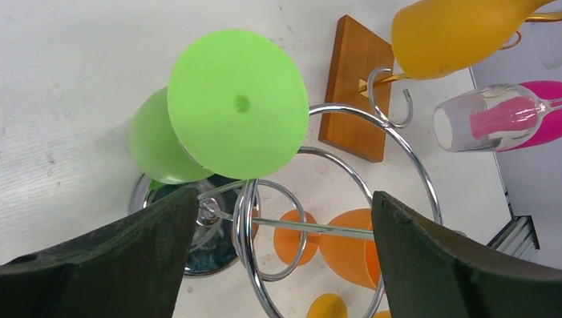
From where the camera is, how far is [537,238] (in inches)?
33.36

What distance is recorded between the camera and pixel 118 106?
14.56 inches

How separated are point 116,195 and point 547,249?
0.982m

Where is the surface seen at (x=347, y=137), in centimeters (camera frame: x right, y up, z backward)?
(10.0, 3.2, -51.7)

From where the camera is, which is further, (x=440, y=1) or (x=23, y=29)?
(x=23, y=29)

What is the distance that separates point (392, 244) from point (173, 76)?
11.6 cm

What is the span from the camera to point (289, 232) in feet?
1.479

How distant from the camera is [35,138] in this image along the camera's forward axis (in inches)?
12.92

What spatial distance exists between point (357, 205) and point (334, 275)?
11.1 centimetres

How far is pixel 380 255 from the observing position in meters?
0.132

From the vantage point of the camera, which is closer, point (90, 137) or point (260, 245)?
point (90, 137)

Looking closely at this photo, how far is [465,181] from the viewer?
2.349ft

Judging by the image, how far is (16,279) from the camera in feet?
0.183

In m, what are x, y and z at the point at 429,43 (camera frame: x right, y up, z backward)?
(0.139, 0.108, -0.318)

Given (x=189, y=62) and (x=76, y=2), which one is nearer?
(x=189, y=62)

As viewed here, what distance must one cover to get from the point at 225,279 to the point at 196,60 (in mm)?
313

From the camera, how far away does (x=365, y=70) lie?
55.6cm

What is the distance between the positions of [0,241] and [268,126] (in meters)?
0.282

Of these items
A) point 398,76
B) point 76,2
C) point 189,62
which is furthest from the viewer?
point 398,76

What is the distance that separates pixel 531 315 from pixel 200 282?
388mm

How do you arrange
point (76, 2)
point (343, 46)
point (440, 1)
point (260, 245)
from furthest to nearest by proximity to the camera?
point (343, 46)
point (260, 245)
point (76, 2)
point (440, 1)

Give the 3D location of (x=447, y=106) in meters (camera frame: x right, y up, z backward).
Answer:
(0.182, 0.058, -0.369)

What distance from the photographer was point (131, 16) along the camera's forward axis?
38.7cm
